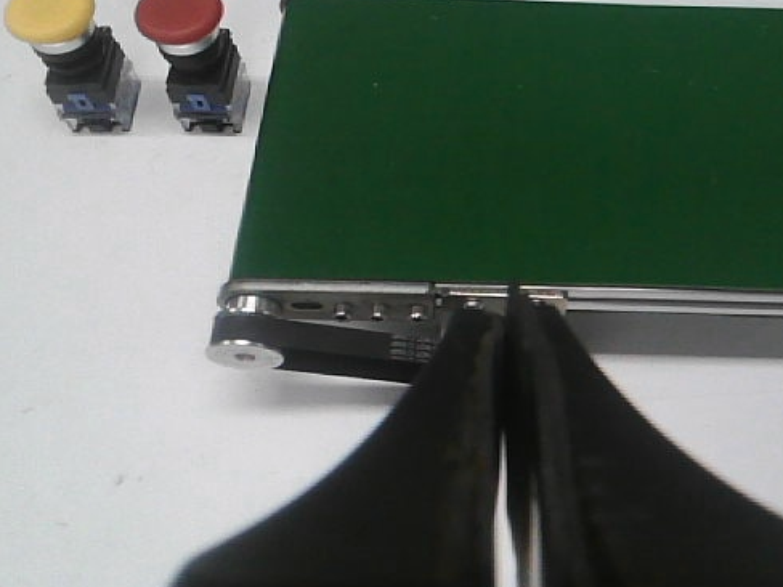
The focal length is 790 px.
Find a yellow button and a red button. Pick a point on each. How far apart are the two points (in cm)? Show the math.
Yellow button: pixel (52, 12), depth ≈ 35.8 cm
Red button: pixel (180, 12), depth ≈ 36.2 cm
Gap in the image plane ≈ 5.5 cm
Depth gap = 36.2 − 35.8 = 0.4 cm
Total distance = √(gap in the image plane² + depth gap²) = √(5.5² + 0.4²) = 5.5 cm
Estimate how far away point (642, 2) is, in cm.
48.4
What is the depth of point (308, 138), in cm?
33.6
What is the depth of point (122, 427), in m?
0.336
